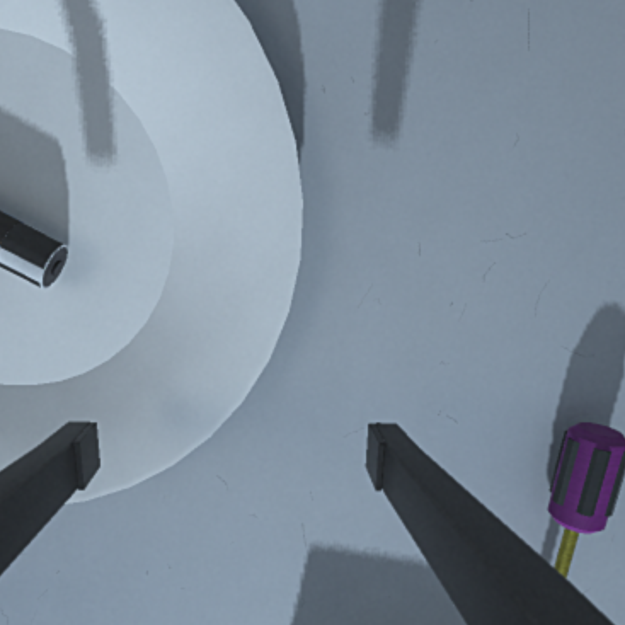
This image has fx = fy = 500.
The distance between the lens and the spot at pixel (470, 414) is 22 cm.
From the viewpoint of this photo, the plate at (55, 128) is 18 cm away.
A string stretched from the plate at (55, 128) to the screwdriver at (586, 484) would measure 25 cm.
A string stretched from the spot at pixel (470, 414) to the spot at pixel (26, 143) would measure 21 cm.
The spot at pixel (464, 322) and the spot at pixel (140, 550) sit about 18 cm from each other.
